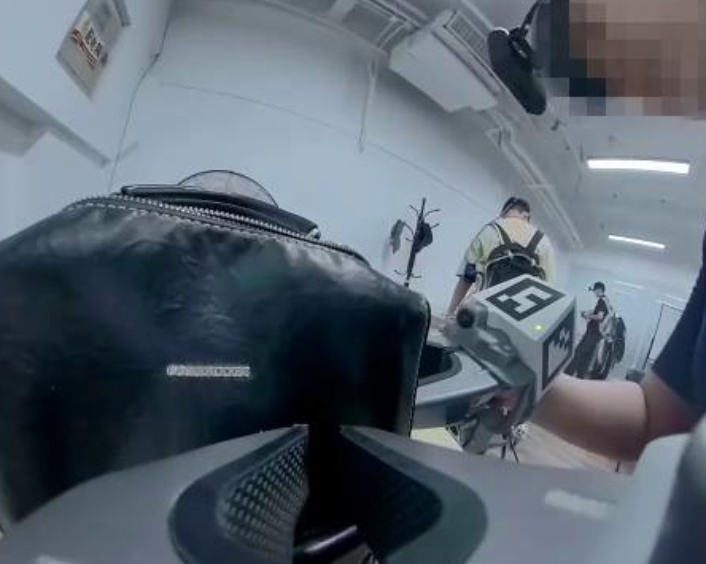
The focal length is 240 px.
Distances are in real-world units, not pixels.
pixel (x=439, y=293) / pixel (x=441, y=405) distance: 2.91 metres
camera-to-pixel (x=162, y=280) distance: 0.08 metres
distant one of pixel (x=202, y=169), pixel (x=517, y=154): Pixel (x=517, y=154)
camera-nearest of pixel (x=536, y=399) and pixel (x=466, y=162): Pixel (x=536, y=399)
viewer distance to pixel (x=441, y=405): 0.15 metres
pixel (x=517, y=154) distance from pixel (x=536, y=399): 3.51 metres
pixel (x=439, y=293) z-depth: 2.89 metres
